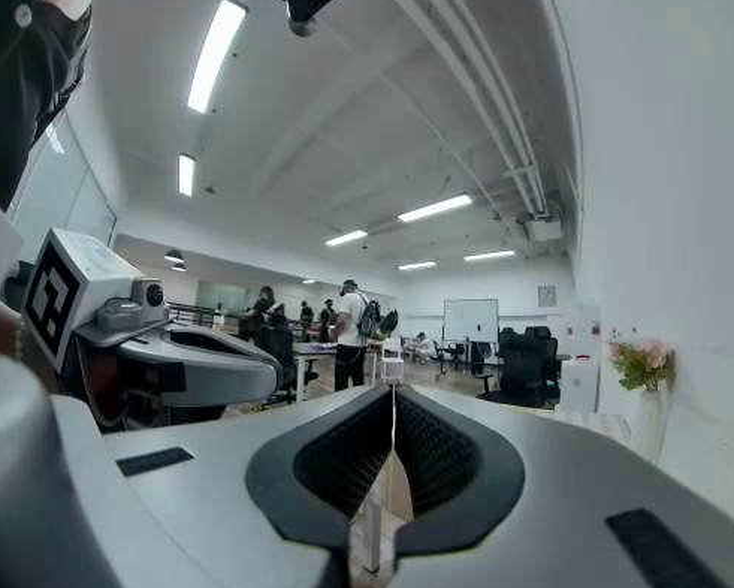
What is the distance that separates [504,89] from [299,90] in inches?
70.74

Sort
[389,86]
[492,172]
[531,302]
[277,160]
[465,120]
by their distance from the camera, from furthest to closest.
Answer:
[531,302] → [277,160] → [492,172] → [465,120] → [389,86]

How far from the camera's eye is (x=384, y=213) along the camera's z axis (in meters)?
3.582

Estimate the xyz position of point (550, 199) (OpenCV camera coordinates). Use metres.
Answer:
(2.368, -1.217, 2.211)

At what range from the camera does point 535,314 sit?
11.011 ft

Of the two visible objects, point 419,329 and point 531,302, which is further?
point 419,329

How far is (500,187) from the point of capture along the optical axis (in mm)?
2427

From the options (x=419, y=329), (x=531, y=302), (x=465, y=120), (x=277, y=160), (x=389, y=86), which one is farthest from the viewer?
(x=419, y=329)

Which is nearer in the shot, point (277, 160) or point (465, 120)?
point (465, 120)

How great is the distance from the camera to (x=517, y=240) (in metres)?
3.318

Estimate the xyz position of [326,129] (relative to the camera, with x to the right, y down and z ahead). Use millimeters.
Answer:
(-490, -1753, 2110)

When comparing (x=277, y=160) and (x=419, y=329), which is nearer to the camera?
(x=277, y=160)

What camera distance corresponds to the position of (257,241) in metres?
3.981

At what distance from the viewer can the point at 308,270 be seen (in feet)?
14.465

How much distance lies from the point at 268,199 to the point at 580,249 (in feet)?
14.685

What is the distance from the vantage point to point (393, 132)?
2.023 meters

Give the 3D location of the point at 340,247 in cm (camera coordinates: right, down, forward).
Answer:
(-57.7, -96.4, 472.4)

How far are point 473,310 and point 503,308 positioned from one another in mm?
945

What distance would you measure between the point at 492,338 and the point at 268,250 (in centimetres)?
411.5

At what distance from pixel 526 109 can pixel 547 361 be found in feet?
7.600

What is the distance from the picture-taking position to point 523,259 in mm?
3588

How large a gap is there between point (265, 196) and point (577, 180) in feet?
13.498

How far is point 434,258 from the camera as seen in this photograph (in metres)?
4.273
